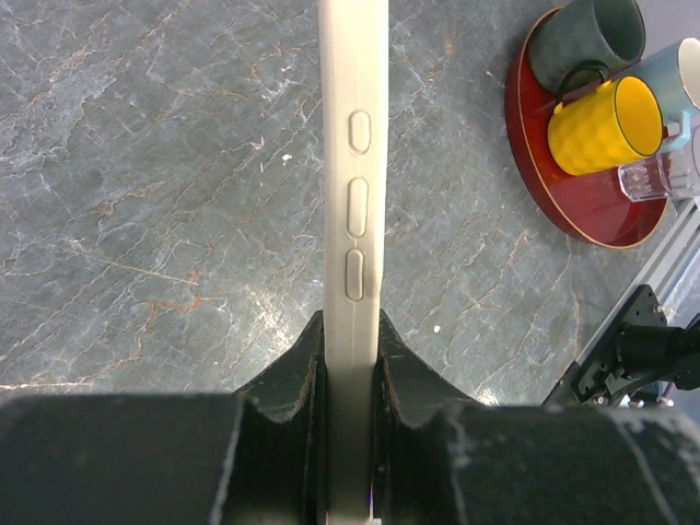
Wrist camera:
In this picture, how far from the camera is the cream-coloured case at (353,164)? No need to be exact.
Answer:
8 cm
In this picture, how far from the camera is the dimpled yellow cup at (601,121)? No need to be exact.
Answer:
43 cm
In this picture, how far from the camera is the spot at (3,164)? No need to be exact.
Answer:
26 cm
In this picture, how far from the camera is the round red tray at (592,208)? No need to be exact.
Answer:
53 cm
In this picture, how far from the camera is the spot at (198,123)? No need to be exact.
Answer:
32 cm
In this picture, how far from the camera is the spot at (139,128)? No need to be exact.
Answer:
30 cm
